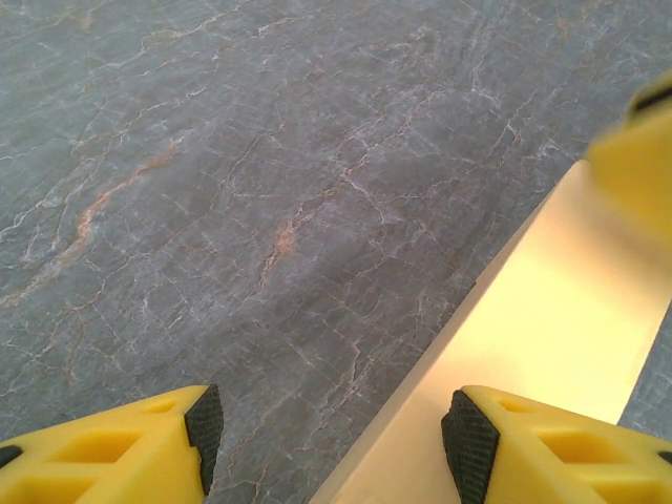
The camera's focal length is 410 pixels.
Lateral offset, tool tip to the box @ (551, 326)? Report lengths in m.
right by 0.061 meters
Tell me the distance from the viewpoint to the box @ (551, 326). Report lengths in m.
0.116 meters
